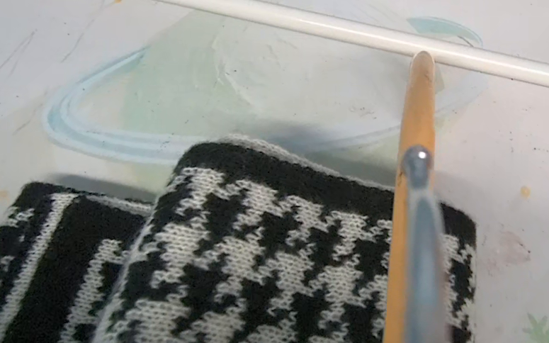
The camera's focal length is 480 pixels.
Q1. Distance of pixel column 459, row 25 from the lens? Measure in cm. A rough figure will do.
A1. I'd estimate 31 cm.

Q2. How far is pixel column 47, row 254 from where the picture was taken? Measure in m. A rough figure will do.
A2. Roughly 0.25 m.

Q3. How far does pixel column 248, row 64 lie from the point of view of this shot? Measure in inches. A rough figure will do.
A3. Pixel column 248, row 64 sits about 12 in away.

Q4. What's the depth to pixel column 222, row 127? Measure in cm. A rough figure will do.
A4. It's 29 cm away.

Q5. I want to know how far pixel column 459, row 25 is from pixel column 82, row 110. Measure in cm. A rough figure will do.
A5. Around 24 cm, point to point.

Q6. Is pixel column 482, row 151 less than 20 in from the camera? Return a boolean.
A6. True

